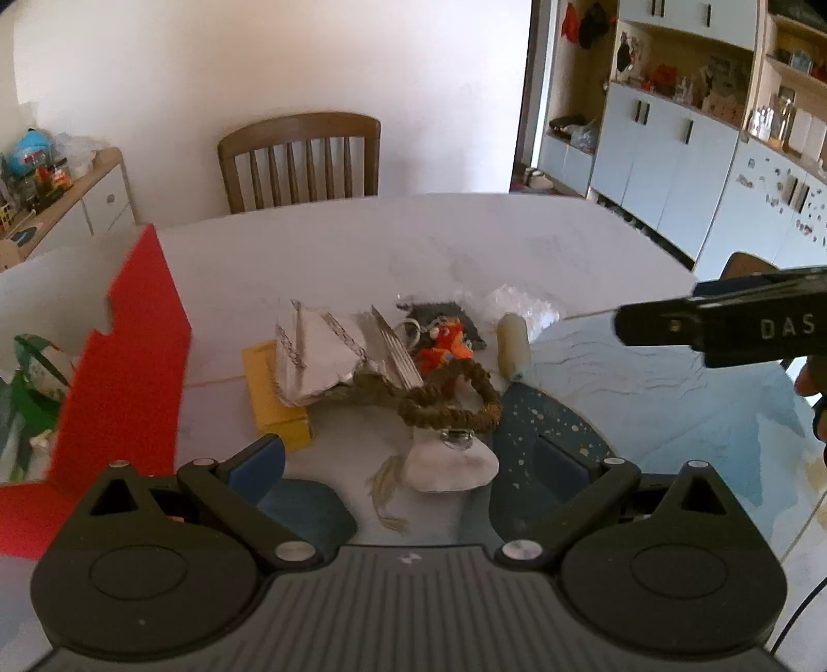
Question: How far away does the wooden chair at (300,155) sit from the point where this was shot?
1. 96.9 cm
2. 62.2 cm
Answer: 1

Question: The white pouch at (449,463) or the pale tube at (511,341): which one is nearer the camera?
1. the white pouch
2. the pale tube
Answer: 1

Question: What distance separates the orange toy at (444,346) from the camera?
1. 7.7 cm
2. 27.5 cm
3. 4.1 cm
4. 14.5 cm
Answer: 2

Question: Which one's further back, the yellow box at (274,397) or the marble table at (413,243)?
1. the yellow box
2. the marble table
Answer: 2

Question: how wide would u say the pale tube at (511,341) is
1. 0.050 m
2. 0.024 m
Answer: 2

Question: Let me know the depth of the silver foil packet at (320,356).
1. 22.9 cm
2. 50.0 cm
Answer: 1

